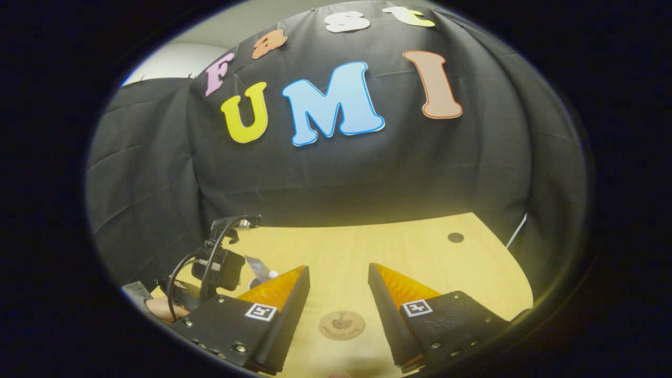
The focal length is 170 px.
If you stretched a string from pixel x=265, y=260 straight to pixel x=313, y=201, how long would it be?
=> around 33.1 centimetres
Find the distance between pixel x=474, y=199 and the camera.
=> around 47.1 centimetres
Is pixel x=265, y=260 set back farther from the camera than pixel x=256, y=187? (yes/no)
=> no
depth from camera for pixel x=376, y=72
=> around 42.3 centimetres
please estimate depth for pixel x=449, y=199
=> around 51.0 centimetres
